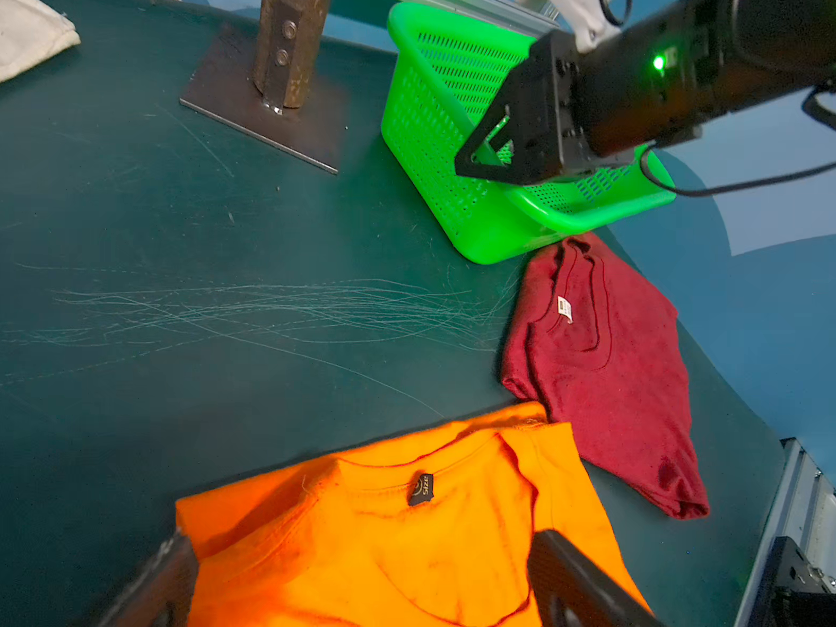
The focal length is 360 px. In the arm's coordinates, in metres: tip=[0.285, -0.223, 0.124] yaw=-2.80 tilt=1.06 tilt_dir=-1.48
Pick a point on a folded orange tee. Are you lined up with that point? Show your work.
Folded orange tee: pixel (467, 487)
Going straight down, the gripper lands at: (285, 539)
Offset right in the picture ~ 0.119 m
Offset up in the picture ~ 0.029 m
Picture right, in the arm's axes = (cos(yaw), sin(yaw)) = (cos(-2.80), sin(-2.80)) = (-0.942, -0.335)
Picture up, in the arm's axes = (-sin(yaw), cos(yaw)) = (0.335, -0.942)
Move = offset right * picture right + offset up * picture up = 0.119 * (-0.942, -0.335) + 0.029 * (0.335, -0.942) = (-0.102, -0.067) m
New position = tip + move = (0.285, -0.223) + (-0.102, -0.067) = (0.183, -0.290) m
Distance to move = sqrt((-0.102)**2 + (-0.067)**2) = 0.122 m
Lined up (within 0.02 m)? 0.122 >= 0.02, so no
